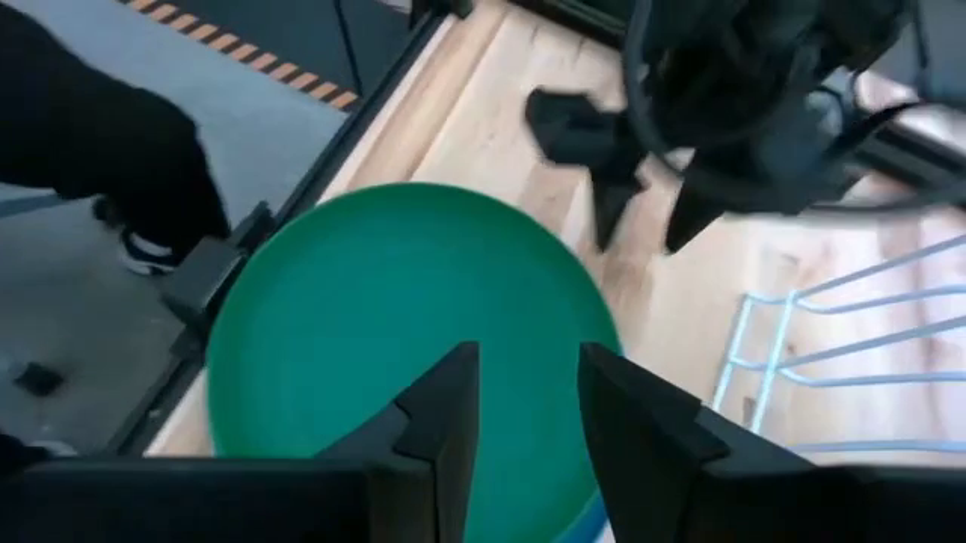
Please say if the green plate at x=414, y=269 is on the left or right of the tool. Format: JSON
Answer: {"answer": "left"}
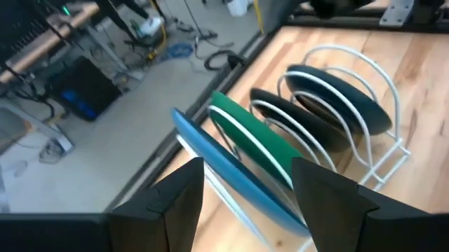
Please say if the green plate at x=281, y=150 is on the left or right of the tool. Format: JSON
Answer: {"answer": "right"}
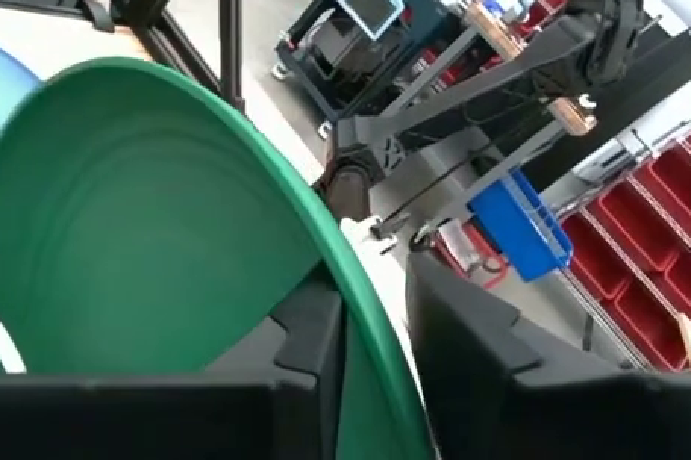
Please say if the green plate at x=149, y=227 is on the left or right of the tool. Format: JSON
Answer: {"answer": "left"}
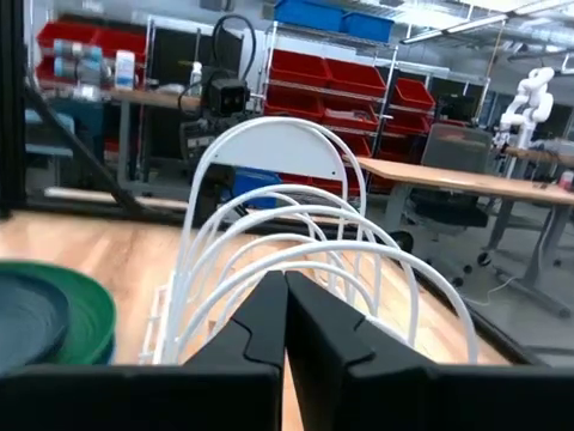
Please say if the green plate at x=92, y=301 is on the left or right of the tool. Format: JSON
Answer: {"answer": "left"}
